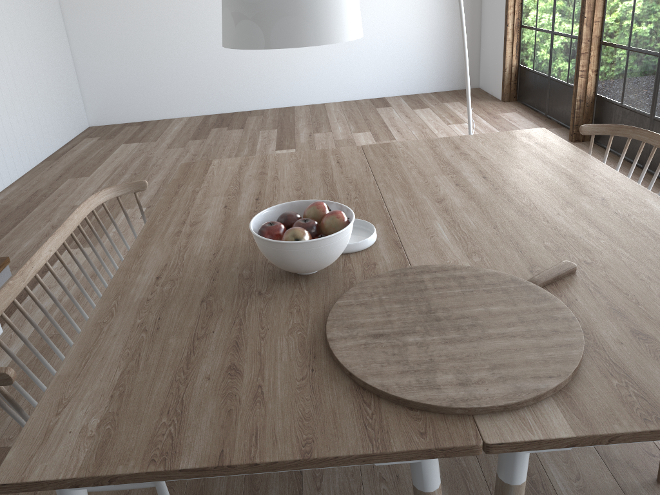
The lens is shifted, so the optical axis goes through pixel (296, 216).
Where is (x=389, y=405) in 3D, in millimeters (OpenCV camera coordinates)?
(191, 387, 1171)

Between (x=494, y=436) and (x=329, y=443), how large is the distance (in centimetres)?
31

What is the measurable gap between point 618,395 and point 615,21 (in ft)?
13.9

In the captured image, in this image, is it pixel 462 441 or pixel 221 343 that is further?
pixel 221 343

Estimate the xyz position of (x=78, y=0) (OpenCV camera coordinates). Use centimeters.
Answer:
(-273, -269, 709)

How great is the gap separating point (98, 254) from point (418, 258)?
4.26 feet

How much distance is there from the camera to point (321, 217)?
5.64 feet

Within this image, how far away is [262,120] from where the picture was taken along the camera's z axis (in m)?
7.03

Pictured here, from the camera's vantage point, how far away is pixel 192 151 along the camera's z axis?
6.00 metres

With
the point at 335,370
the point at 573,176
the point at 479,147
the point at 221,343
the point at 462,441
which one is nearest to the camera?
the point at 462,441

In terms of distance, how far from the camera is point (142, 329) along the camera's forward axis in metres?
1.53

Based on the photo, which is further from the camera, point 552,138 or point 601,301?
point 552,138

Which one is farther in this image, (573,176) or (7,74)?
(7,74)

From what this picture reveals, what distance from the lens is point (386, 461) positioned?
3.50 ft

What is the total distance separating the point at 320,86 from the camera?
7.52m

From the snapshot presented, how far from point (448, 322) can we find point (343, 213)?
1.52 feet

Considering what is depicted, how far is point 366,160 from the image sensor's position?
2696 mm

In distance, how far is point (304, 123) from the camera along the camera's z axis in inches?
263

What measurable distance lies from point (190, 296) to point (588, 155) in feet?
5.98

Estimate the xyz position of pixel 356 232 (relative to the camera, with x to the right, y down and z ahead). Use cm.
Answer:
(20, 5, 195)

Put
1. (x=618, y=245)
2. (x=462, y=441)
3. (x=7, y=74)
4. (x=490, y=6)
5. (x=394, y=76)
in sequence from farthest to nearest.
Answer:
(x=394, y=76), (x=490, y=6), (x=7, y=74), (x=618, y=245), (x=462, y=441)

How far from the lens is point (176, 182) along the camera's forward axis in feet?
8.76

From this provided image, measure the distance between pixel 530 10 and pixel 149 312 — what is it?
584cm
